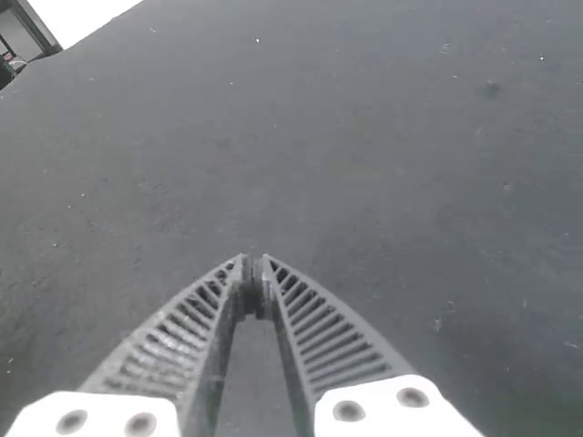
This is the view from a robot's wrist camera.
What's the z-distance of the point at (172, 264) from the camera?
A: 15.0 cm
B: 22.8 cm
B: 22.8 cm

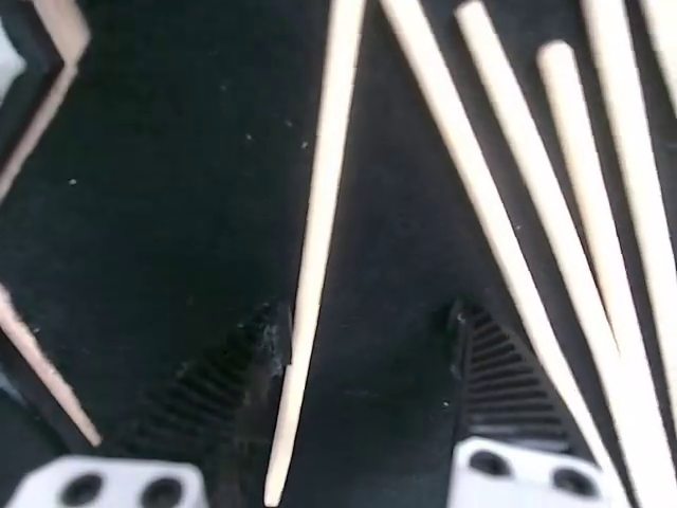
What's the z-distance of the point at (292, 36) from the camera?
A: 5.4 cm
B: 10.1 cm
B: 10.1 cm

